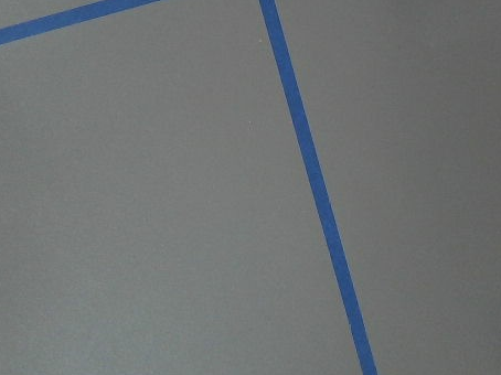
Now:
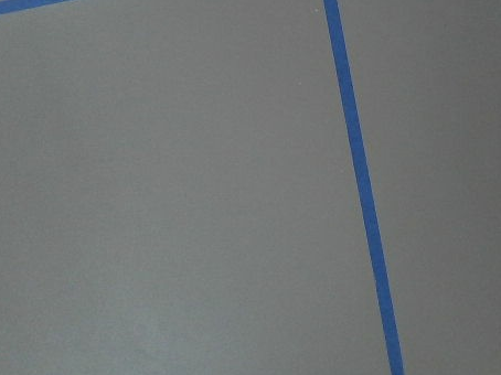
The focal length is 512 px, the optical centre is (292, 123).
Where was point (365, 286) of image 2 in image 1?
[340, 328]
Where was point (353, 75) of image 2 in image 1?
[306, 106]
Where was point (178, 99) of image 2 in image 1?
[116, 150]
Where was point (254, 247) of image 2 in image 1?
[217, 301]
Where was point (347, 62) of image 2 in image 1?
[298, 93]
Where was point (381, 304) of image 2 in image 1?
[358, 345]
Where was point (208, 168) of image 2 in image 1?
[157, 221]
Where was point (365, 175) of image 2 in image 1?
[329, 211]
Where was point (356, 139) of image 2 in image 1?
[316, 174]
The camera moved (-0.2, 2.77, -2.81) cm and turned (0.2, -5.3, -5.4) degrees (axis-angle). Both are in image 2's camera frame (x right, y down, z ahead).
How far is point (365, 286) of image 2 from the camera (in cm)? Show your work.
In image 1: (340, 328)
Lens distortion: small
With the camera's turn undone = (340, 328) rotated by (-0.2, 5.3, 5.4) degrees = (368, 338)
Shift in y = 338 - 286 = 52 px
Pixels from centre = 338 - 123 = 215 px
Depth = (focal length * move down - pixels from centre * move ahead) / shift = (512 * 2.77 - 215 * (-2.81)) / 52 = (1418.24 - (-604.15)) / 52 = 2022.39 / 52 = 38.9 cm
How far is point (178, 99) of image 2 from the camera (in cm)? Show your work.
In image 1: (116, 150)
Lens distortion: small
With the camera's turn undone = (116, 150) rotated by (-0.2, 5.3, 5.4) degrees = (166, 137)
Shift in y = 137 - 99 = 38 px
Pixels from centre = 137 - 123 = 14 px
Depth = (focal length * move down - pixels from centre * move ahead) / shift = (512 * 2.77 - 14 * (-2.81)) / 38 = (1418.24 - (-39.34)) / 38 = 1457.58 / 38 = 38.4 cm
